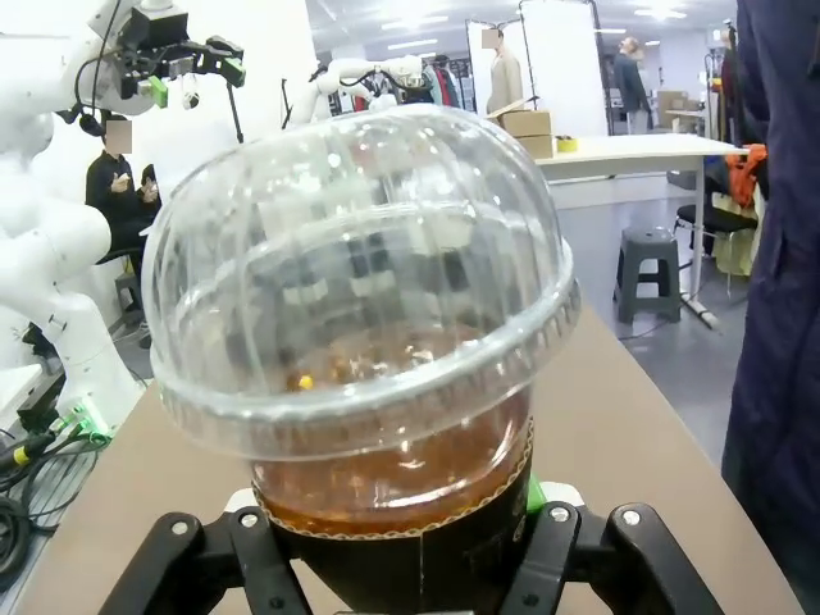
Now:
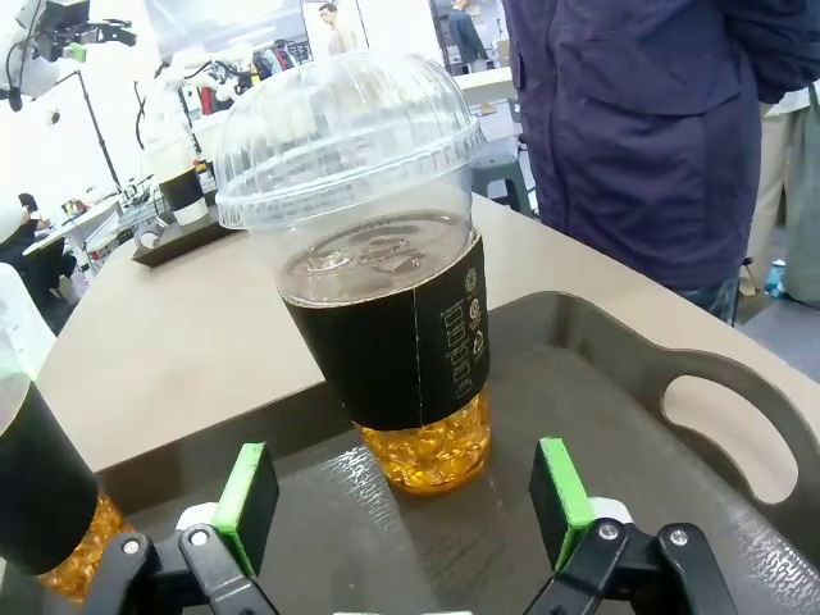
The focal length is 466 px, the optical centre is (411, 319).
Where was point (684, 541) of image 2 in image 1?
on the gripper
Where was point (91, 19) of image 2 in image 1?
[191, 38]
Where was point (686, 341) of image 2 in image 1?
out of view
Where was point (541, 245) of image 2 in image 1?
[744, 579]
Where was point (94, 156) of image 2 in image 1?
[230, 149]
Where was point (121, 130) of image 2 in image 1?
[262, 126]
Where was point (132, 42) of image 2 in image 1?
[239, 81]
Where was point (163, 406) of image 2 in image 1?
out of view
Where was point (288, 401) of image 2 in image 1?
out of view
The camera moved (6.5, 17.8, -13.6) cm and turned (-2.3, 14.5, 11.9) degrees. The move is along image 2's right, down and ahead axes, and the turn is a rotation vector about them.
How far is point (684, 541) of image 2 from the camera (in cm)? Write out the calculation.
Match in image 1: it moves with the camera, so can't triangulate
Estimated depth ≈ 7.9 cm
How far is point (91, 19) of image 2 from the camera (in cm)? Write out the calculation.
Match in image 1: (191, 38)
Lens distortion: too large to triangulate
Estimated depth ≈ 45.5 cm
